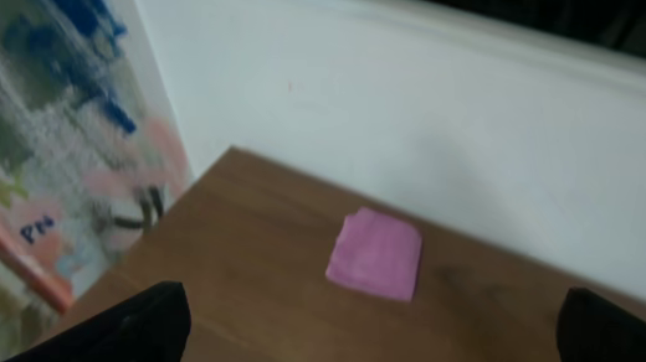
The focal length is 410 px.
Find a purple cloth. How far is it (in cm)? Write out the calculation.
Location: (374, 260)
Endpoints: (337, 241), (416, 267)
Size in pixels = sqrt((416 - 337)^2 + (267 - 241)^2) = 83 px
Actual size ≈ 14.7 cm
Distance from the camera = focal length * actual size / size in pixels = 410 * 14.7 / 83 = 72.6 cm
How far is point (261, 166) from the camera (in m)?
0.884
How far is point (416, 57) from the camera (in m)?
0.630
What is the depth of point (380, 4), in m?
0.603
